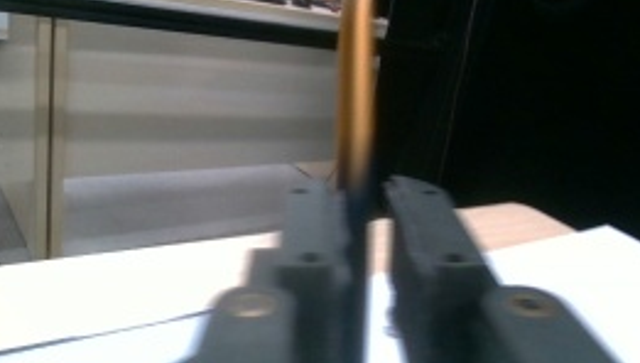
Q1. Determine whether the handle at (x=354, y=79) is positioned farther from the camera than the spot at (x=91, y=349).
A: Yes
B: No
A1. B

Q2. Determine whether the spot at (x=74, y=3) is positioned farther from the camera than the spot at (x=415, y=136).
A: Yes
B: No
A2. B

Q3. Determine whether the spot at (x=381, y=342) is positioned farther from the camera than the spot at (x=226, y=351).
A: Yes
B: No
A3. A

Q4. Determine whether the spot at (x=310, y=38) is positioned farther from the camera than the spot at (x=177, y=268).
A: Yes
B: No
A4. A

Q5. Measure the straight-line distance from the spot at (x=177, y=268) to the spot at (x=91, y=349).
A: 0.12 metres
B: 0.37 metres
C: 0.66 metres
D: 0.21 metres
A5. A

